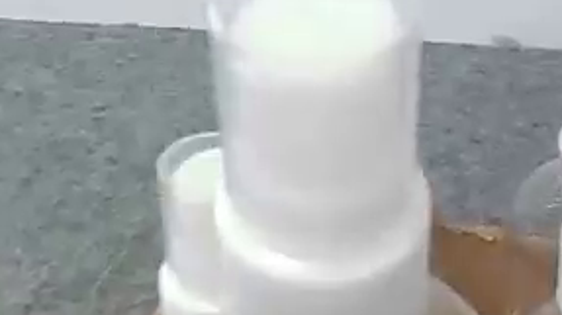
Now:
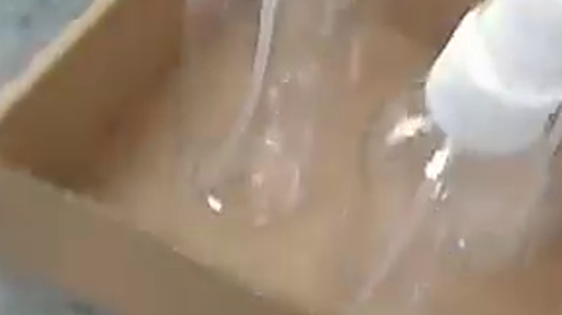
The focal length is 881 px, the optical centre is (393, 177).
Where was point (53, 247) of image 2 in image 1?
out of view
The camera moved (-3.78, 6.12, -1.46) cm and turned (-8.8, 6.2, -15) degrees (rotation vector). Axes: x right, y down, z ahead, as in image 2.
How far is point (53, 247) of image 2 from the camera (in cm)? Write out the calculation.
Match in image 1: out of view, so can't triangulate
Depth by eye ≈ 24.0 cm
